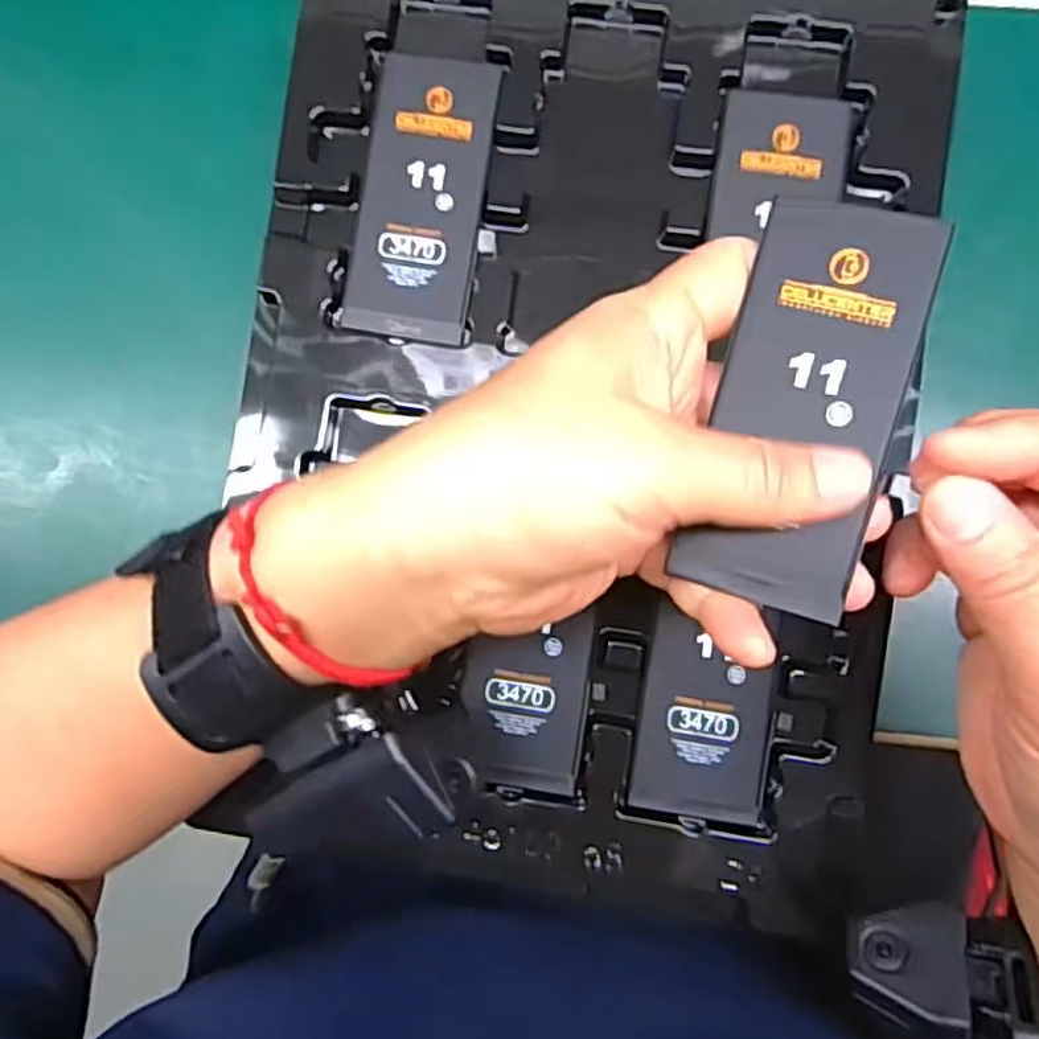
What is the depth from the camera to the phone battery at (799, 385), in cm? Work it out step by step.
Opposite edges: (867, 205), (751, 601)
Actual size across the line of sight ≈ 10.2 cm
Size in pixels = √((867 − 751)² + (601 − 205)²) = 413 px
Focal length ≈ 840 px
Distance = focal length × actual size / size in pixels = 840 × 10.2 / 413 = 20.7 cm
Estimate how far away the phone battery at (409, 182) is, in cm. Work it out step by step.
Opposite edges: (444, 58), (399, 340)
Actual size across the line of sight ≈ 10.0 cm
Size in pixels = √((444 − 399)² + (340 − 58)²) = 286 px
Distance = focal length × actual size / size in pixels = 840 × 10.0 / 286 = 29.4 cm
